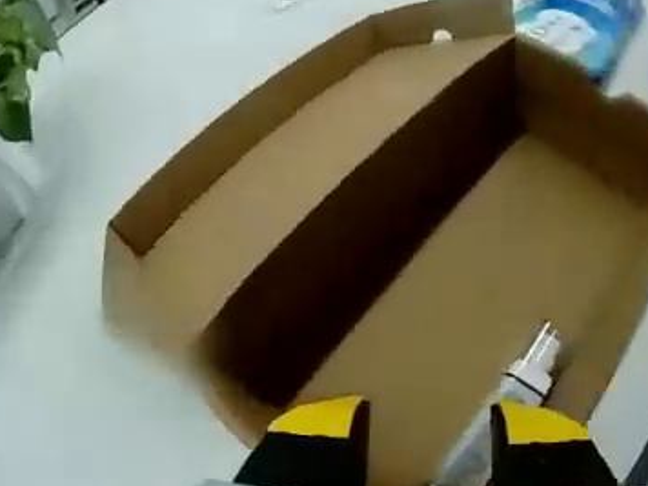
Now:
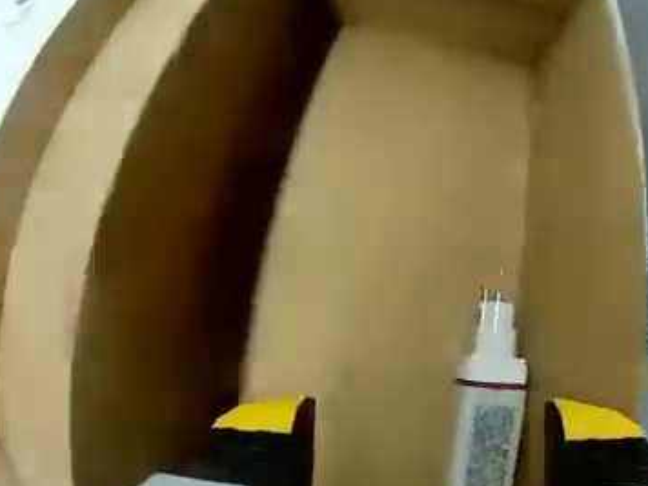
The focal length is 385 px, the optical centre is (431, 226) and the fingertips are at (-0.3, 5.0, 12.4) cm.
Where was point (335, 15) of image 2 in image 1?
[520, 122]
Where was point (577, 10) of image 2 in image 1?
out of view
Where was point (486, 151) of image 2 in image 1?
[585, 251]
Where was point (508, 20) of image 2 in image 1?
[630, 166]
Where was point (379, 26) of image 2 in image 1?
[546, 140]
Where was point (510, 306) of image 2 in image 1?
[558, 343]
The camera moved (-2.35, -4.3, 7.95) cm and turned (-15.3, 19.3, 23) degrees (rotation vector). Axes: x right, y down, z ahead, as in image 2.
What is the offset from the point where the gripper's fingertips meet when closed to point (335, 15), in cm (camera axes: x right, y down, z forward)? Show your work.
Same point in image 1: (520, 122)
Lens distortion: too large to triangulate
Estimated depth ≈ 19.5 cm
Right of the camera ≈ -5.6 cm
Down from the camera ≈ -12.3 cm
Offset = (right, down, depth) − fingertips = (-5.6, -12.3, 19.5) − (-0.3, 5.0, 12.4) = (-5.3, -17.3, 7.1) cm
If I closed now, would that point be between the fingertips? no
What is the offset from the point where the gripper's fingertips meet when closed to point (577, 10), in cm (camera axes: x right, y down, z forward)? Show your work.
Same point in image 1: out of view, so can't triangulate
Estimated depth ≈ 16.9 cm
Right of the camera ≈ 7.8 cm
Down from the camera ≈ -11.4 cm
Offset = (right, down, depth) − fingertips = (7.8, -11.4, 16.9) − (-0.3, 5.0, 12.4) = (8.1, -16.4, 4.5) cm
If I closed now, would that point be between the fingertips? no
